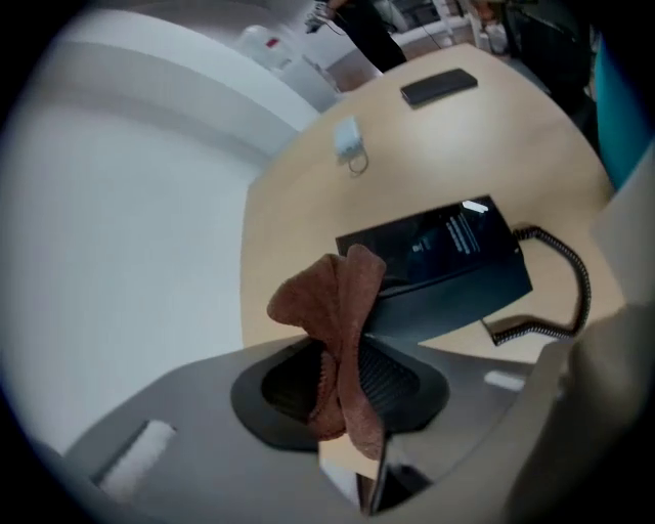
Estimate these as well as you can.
### Please tell me the depth of the brown crumpled terry cloth @ (335,306) as seen from the camera. [millimeters]
104

### What is the depth value of the phone @ (439,256)? [millimeters]
117

### What's the depth of the spot at (341,333) in this frame? [millimeters]
99

### Range to the spot at (406,212)? [millimeters]
206

### What's the distance from my viewpoint to the spot at (425,144)? [millimeters]
193

